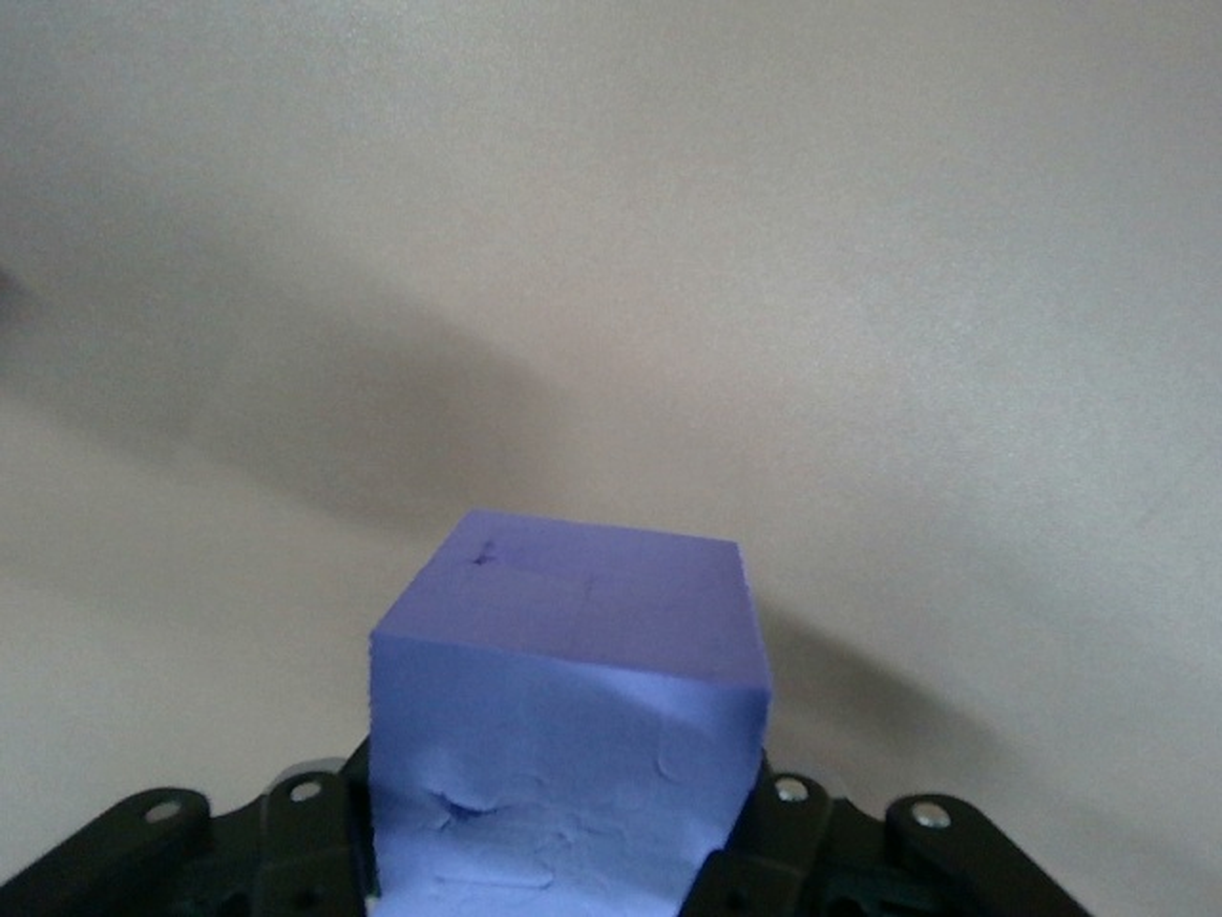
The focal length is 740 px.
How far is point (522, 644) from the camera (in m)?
0.106
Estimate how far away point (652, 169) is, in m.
0.228
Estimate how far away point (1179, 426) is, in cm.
25.6
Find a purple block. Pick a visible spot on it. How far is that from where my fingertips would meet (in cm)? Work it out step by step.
Where the fingertips would meet: at (570, 746), depth ≈ 16.4 cm
Purple block: at (569, 692), depth ≈ 10.5 cm
Ahead = object depth − fingertip depth = 10.5 − 16.4 = -5.9 cm
Right of the fingertips ≈ 0.4 cm
Down from the fingertips ≈ -3.0 cm
Straight-line distance = √(ahead² + right² + down²) = √((-5.9)² + 0.4² + (-3.0)²) = 6.6 cm
